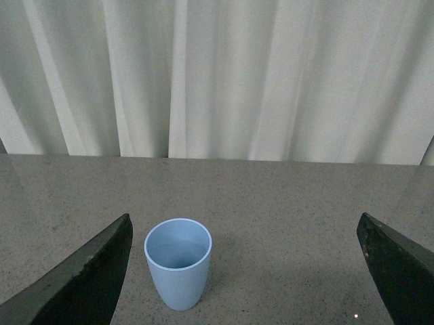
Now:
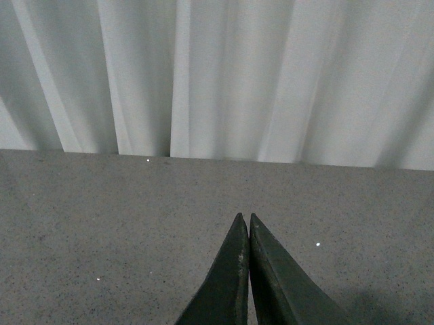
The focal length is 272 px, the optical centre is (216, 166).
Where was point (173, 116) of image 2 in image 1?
[171, 120]
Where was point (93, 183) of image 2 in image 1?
[99, 181]
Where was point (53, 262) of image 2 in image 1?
[67, 247]
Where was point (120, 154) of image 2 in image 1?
[122, 156]
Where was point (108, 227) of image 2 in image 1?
[115, 217]
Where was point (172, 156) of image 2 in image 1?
[170, 157]
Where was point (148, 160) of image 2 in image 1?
[148, 160]
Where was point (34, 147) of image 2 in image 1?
[41, 152]
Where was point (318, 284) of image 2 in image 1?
[303, 258]
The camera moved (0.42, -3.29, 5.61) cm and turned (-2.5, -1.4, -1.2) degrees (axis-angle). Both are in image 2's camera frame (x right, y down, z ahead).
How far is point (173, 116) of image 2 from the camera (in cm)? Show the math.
In image 1: (171, 120)
Lens distortion: small
Without the rotation = (171, 120) rotated by (2.5, 1.4, 1.2) degrees = (179, 107)
Parallax in y = 107 - 116 = -9 px, too small to triangulate
Depth ≈ 58.8 cm
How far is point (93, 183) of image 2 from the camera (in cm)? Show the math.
In image 1: (99, 181)
Lens distortion: small
Without the rotation = (99, 181) rotated by (2.5, 1.4, 1.2) degrees = (107, 167)
Parallax in y = 167 - 183 = -16 px
Pixels from centre = 167 - 166 = 1 px
Depth = (focal length · move down - pixels from centre · move ahead) / parallax = (272 · (-3.29) - 1 · 5.61) / (-16) = (-894.88 - 5.61) / (-16) = -900.49 / (-16) = 56.3 cm
